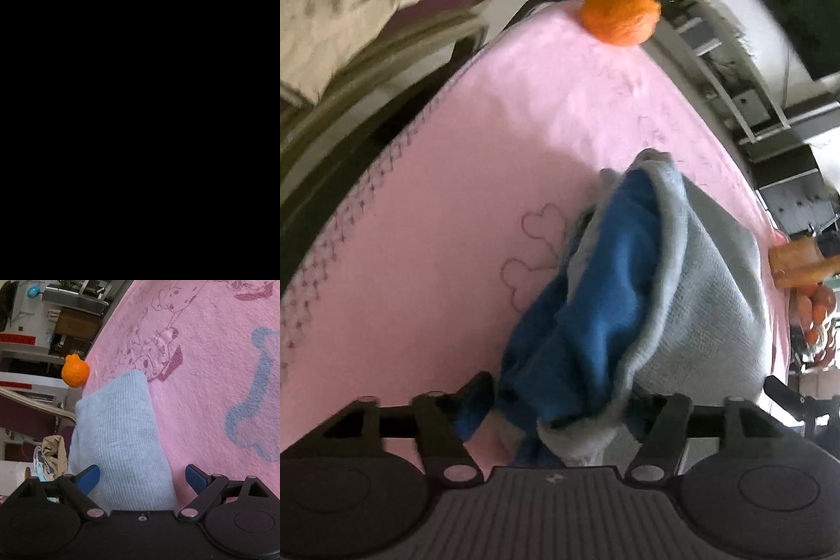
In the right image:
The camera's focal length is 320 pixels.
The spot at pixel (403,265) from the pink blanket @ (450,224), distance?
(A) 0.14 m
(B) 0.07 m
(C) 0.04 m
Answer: C
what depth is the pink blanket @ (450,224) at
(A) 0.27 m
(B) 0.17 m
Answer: B
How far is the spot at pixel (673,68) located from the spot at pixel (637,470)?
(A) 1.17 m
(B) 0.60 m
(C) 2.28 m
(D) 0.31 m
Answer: C
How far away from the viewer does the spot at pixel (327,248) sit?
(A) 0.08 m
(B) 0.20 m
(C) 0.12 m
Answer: C
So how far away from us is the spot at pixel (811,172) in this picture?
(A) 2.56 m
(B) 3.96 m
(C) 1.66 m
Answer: C
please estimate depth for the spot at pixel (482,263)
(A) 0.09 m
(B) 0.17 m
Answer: B
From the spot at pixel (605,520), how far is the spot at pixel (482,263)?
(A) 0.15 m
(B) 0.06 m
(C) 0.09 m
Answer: A
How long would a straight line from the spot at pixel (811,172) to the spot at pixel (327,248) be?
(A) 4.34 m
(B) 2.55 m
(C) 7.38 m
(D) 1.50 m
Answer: B
